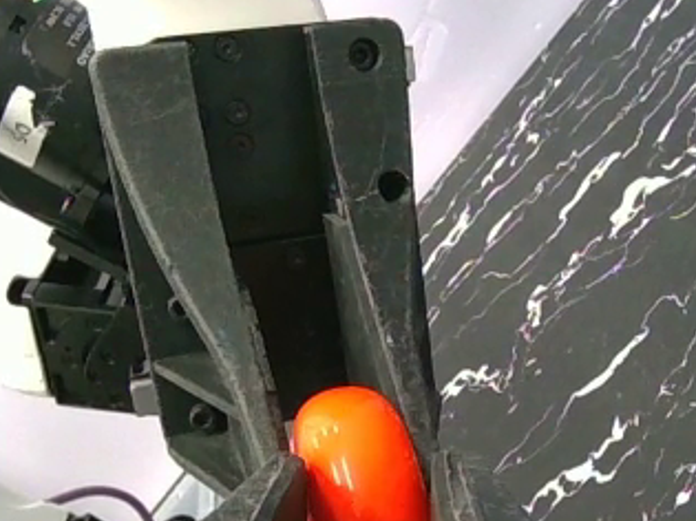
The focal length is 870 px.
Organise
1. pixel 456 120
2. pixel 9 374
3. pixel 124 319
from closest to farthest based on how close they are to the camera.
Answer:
pixel 124 319 < pixel 9 374 < pixel 456 120

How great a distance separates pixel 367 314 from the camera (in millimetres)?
187

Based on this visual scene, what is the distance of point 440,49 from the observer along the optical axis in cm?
72.4

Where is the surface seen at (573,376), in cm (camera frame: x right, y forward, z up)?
(11.5, 43.2, -5.9)

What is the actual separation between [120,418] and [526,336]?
49.0 cm

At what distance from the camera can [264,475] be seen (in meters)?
0.125

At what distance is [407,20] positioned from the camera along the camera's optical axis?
0.714 metres

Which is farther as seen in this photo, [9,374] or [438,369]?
[438,369]

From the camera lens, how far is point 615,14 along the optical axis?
63.0 centimetres

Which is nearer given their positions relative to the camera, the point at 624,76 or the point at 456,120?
the point at 624,76

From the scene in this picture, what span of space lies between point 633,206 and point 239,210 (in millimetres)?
321

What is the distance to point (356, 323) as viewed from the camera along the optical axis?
0.195m

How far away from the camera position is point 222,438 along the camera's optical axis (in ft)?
0.707

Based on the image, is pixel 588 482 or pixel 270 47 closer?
pixel 270 47

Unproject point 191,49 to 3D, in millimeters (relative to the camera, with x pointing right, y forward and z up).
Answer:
(-36, 211, 48)

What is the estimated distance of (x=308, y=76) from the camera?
0.215 metres

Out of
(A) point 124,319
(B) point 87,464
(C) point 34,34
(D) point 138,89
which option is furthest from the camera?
(B) point 87,464

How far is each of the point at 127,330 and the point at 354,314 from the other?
0.154 m

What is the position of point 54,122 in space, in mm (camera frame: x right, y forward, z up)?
(-89, 278, 41)

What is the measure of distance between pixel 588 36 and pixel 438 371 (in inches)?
10.95

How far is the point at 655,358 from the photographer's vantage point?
1.274 feet

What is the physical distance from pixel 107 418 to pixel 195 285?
27.52 inches

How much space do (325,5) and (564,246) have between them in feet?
1.007
